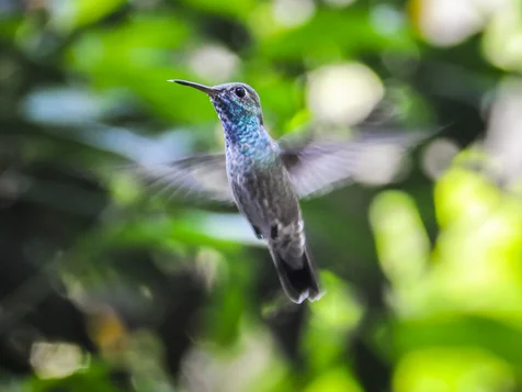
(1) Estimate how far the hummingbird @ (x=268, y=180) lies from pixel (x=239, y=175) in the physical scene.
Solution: About 2.3 cm.
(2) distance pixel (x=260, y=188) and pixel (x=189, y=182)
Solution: About 5.4 cm.
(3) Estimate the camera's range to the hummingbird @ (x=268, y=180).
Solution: About 42.8 cm.
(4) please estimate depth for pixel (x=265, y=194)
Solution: About 42.6 cm.
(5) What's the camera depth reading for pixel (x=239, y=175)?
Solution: About 40.6 cm.
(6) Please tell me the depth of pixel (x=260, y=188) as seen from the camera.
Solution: About 42.0 cm.
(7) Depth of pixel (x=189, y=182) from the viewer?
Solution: About 46.6 cm.
